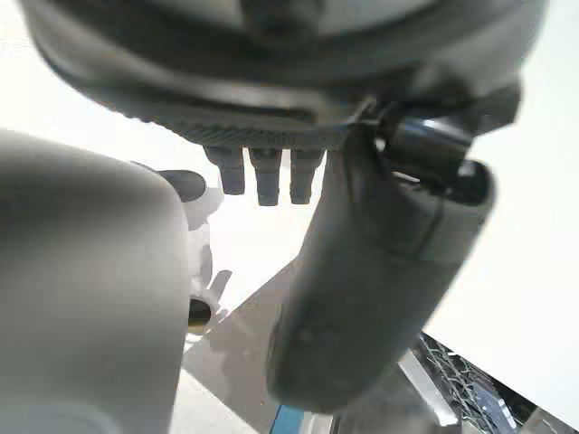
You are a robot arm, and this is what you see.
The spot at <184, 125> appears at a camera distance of 6.1 centimeters.
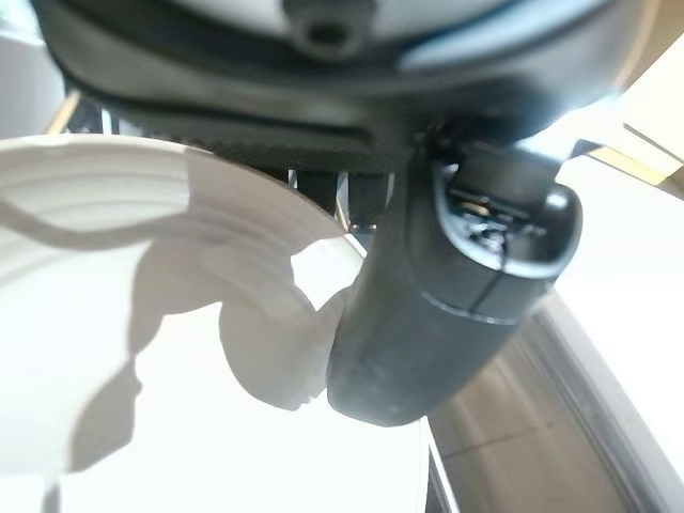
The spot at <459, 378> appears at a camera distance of 6.4 centimeters.
